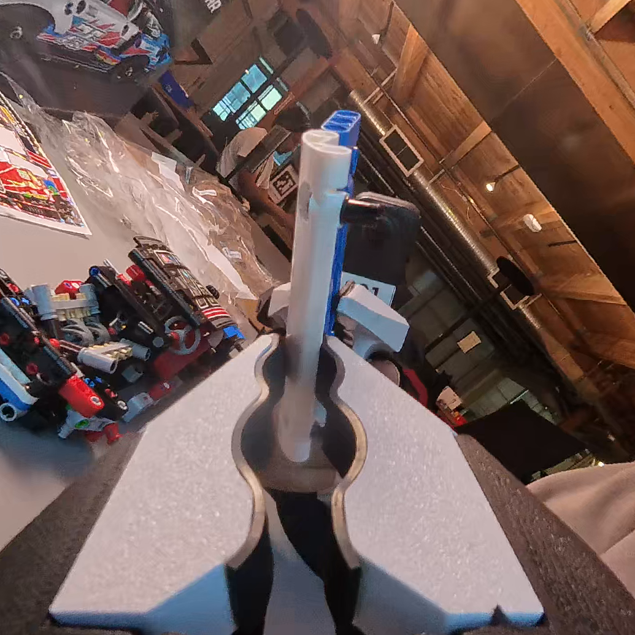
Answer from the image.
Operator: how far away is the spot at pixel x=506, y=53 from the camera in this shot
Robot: approx. 409.1 cm
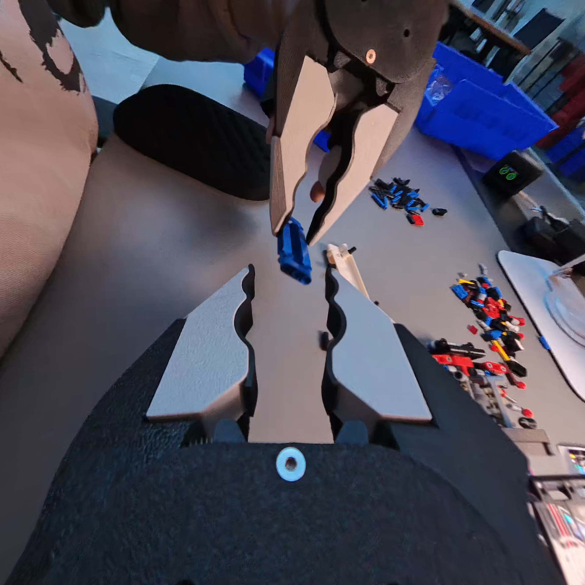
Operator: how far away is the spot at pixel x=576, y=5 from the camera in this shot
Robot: approx. 330.0 cm
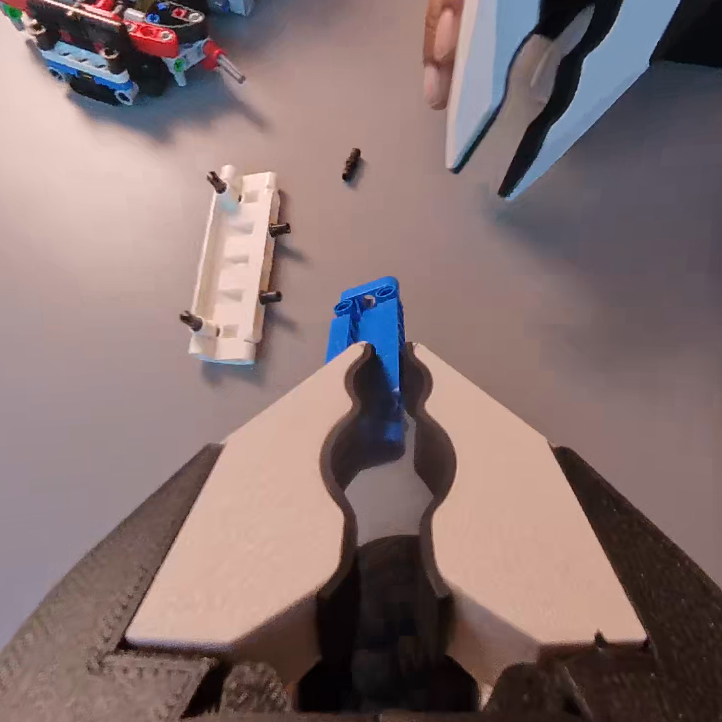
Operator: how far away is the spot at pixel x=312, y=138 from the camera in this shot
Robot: approx. 26.2 cm
